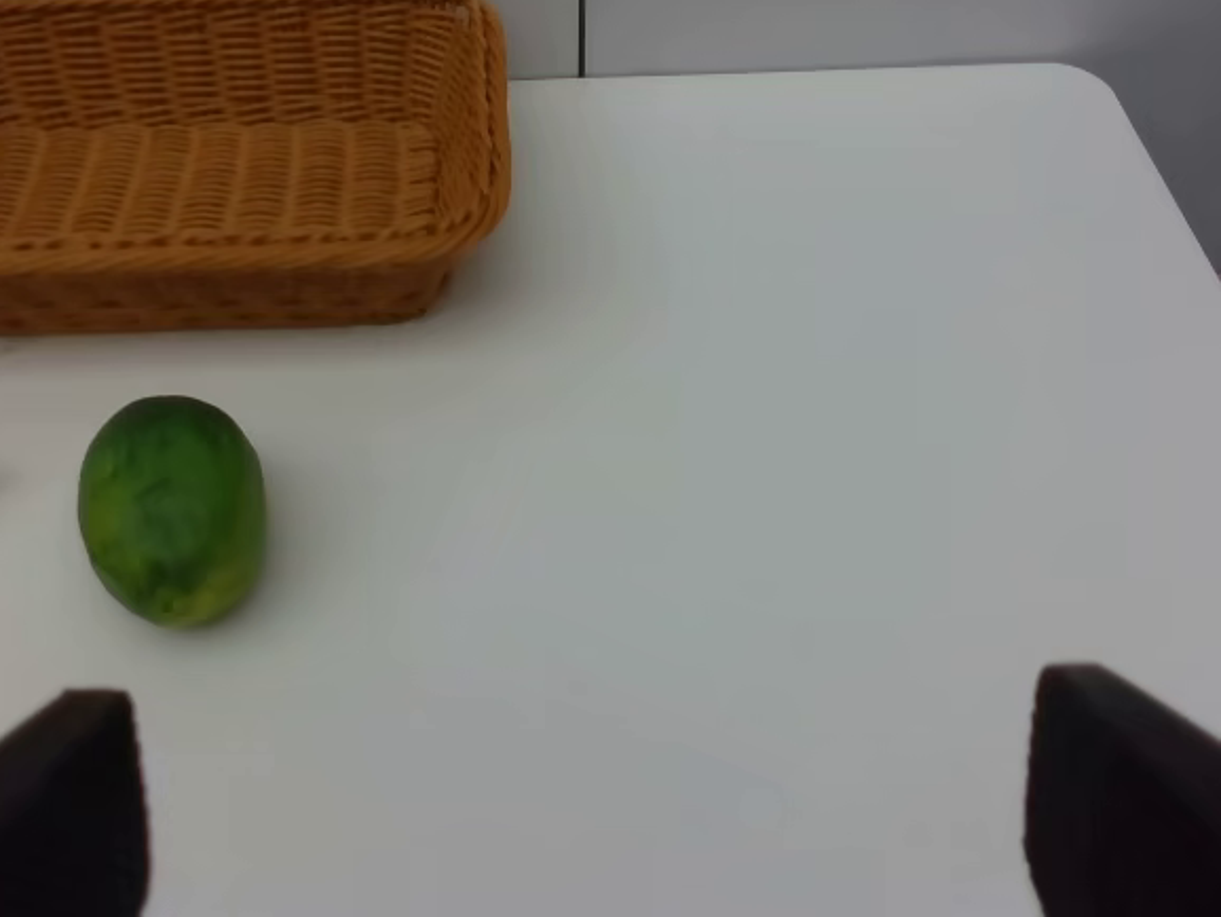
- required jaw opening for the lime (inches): 2.3
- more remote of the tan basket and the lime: tan basket
